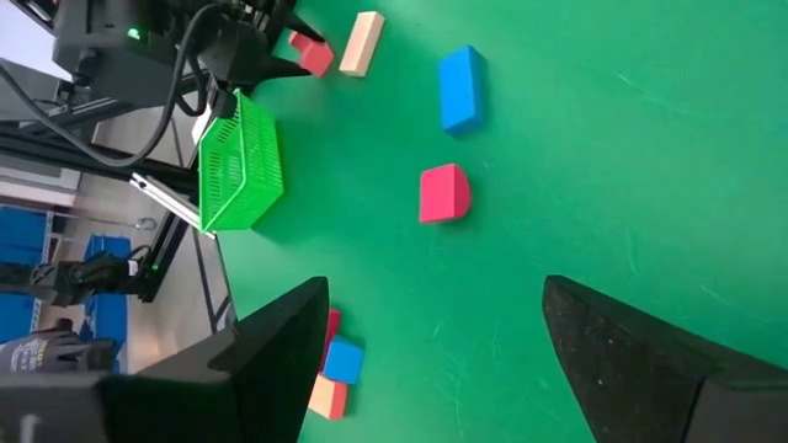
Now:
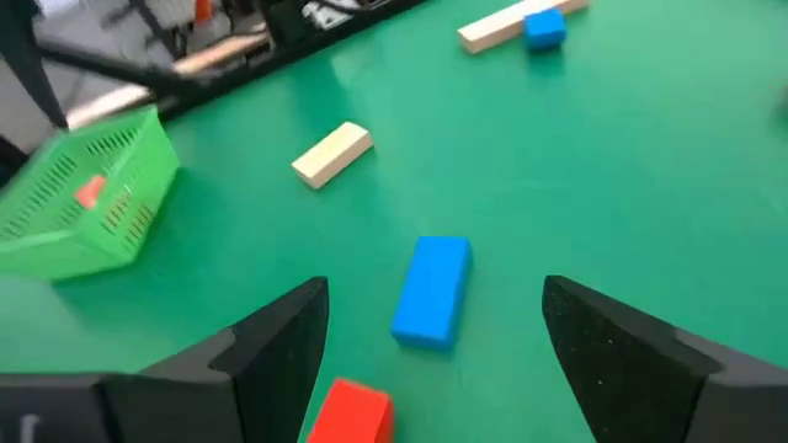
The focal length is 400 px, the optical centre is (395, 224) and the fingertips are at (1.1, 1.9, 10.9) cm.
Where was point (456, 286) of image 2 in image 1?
[470, 77]
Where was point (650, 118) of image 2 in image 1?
out of view
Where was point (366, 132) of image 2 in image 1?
[374, 12]
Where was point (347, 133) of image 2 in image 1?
[363, 20]
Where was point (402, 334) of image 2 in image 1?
[449, 127]
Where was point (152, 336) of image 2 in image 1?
[325, 239]
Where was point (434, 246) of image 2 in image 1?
[449, 61]
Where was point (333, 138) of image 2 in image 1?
[355, 31]
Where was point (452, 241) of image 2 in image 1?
[460, 52]
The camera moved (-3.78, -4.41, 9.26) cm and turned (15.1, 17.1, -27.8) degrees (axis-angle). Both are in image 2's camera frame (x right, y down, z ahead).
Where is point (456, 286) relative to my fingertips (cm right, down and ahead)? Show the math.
Match in image 1: (470, 77)
Lens distortion: small
With the camera's turn undone = (470, 77) rotated by (-15.1, -17.1, 27.8) degrees = (384, 208)
Disparity in y = 208 − 286 = -78 px
Pixels from centre = 208 − 224 = -16 px
Depth = (focal length × move down − pixels from centre × move ahead) / disparity = (400 × (-4.41) − (-16) × 9.26) / (-78) = (-1764 − (-148.16)) / (-78) = -1615.84 / (-78) = 20.7 cm
Right of the camera = (x − centre x) × depth / focal length = (456 − 395) × 20.7 / 400 = 3.2 cm
Down from the camera = (y − centre y) × depth / focal length = (286 − 224) × 20.7 / 400 = 3.2 cm
From the fingertips = (right, down, depth) − fingertips = (3.2, 3.2, 20.7) − (1.1, 1.9, 10.9) = (2.1, 1.3, 9.8) cm
Would the fingertips close on that exact spot? no
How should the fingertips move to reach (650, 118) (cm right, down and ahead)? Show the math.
Match in image 1: out of view, so can't triangulate
Estimated depth ≈ 26.0 cm
Right of the camera ≈ 16.8 cm
Down from the camera ≈ -7.0 cm
From the fingertips = (right, down, depth) − fingertips = (16.8, -7.0, 26.0) − (1.1, 1.9, 10.9) = (15.7, -8.9, 15.1) cm
Would the fingertips close on that exact spot? no
